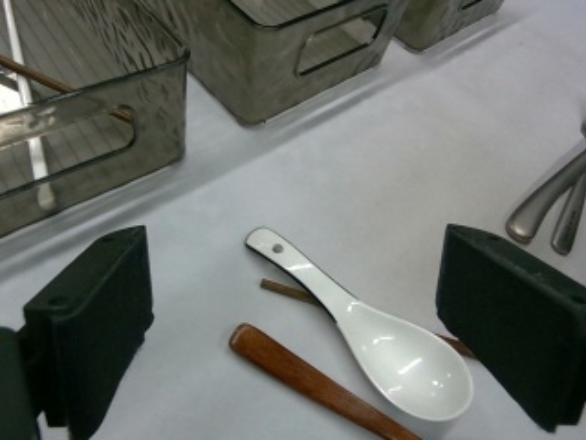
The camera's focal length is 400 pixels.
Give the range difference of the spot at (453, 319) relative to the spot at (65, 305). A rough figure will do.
4 centimetres
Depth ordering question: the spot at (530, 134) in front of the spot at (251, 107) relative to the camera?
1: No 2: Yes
1: No
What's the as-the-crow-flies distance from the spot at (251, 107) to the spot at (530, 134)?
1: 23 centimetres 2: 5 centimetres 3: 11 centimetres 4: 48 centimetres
1: 23 centimetres
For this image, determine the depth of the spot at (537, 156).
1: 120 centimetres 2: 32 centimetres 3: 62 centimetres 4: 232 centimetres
2: 32 centimetres
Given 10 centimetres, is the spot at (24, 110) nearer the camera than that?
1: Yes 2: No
2: No
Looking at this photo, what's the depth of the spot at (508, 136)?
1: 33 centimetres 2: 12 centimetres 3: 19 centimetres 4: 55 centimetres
1: 33 centimetres
